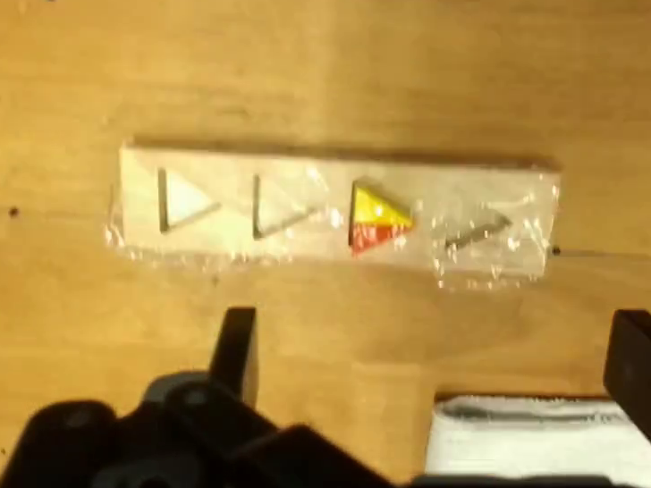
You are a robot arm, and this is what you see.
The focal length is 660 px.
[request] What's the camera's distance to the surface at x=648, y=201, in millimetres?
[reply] 334 millimetres
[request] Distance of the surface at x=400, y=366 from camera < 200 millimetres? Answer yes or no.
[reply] No
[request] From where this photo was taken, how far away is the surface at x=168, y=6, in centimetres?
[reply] 31.6 centimetres
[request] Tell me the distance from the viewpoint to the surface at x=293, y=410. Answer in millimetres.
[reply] 391 millimetres
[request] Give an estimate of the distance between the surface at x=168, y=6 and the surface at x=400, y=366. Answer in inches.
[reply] 9.0 inches
